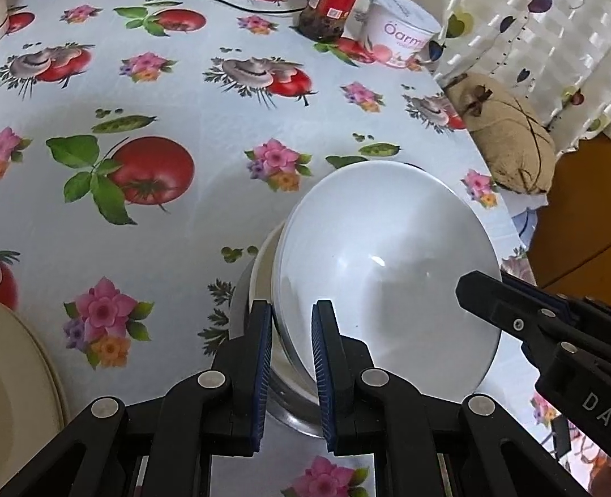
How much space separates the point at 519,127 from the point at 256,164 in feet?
1.915

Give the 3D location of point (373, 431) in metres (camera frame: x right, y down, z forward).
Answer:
(0.015, 0.040, 0.068)

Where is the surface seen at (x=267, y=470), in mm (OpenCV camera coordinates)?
(-21, 135, 179)

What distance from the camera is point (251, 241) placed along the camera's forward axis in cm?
24.5

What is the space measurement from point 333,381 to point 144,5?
49.3 cm

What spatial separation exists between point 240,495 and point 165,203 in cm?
20.2

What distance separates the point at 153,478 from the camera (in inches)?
1.87

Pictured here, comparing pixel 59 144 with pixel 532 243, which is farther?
pixel 532 243

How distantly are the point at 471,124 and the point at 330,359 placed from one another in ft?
2.157

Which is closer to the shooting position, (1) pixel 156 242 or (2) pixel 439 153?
(1) pixel 156 242

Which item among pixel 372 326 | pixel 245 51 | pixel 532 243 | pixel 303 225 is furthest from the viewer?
pixel 532 243

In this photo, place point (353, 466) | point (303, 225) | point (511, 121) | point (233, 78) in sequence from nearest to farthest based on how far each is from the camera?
point (303, 225) → point (353, 466) → point (233, 78) → point (511, 121)

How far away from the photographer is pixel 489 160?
22.91 inches

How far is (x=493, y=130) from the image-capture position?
1.875ft

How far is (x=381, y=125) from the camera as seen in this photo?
0.363 metres

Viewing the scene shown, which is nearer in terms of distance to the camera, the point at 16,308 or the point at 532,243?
the point at 16,308

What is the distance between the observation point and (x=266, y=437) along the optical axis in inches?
7.41

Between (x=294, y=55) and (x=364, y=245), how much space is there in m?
0.313

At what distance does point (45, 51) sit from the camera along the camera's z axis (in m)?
0.257

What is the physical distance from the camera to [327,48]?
415mm

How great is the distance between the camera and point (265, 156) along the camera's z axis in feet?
0.935

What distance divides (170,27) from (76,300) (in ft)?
1.103

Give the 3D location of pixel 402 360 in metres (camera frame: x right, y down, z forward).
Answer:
(0.049, 0.056, 0.164)
